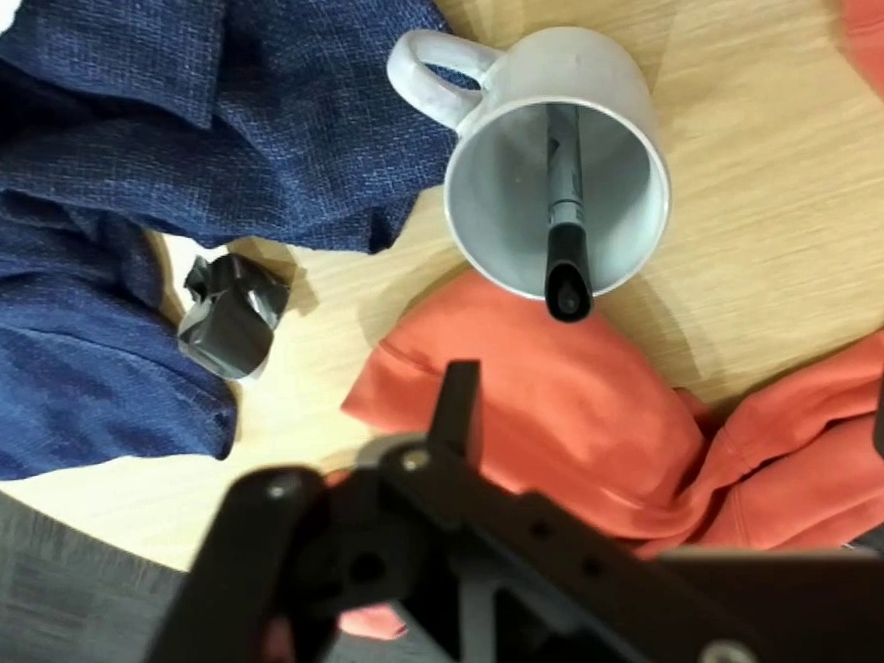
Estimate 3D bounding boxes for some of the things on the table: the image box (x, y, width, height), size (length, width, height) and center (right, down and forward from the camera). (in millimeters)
1. black plastic object: [178, 254, 112, 125]; [65, 39, 57]; [-125, -13, 465] mm

